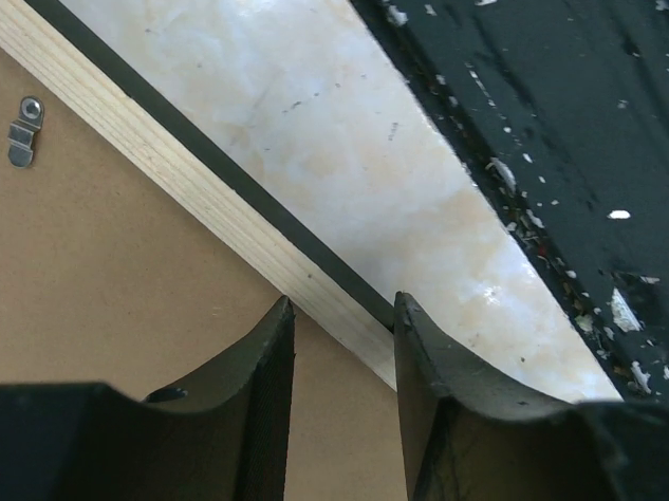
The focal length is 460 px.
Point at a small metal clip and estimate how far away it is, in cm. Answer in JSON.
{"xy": [26, 125], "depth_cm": 14.2}
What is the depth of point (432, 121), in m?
0.143
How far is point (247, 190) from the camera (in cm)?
14.8
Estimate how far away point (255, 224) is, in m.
0.146
